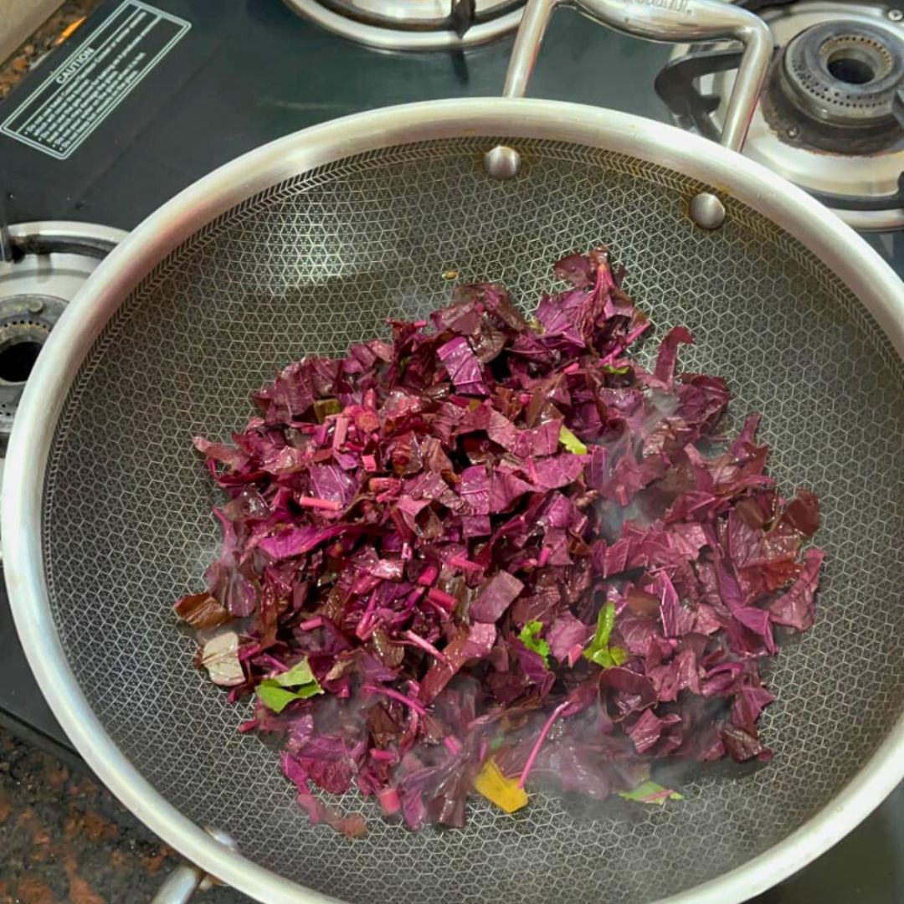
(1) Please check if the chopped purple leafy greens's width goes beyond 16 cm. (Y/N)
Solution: Y.
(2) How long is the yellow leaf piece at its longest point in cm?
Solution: Around 1.8 cm.
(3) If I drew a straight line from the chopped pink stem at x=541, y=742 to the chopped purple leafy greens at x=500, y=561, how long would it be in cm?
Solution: Around 6.2 cm.
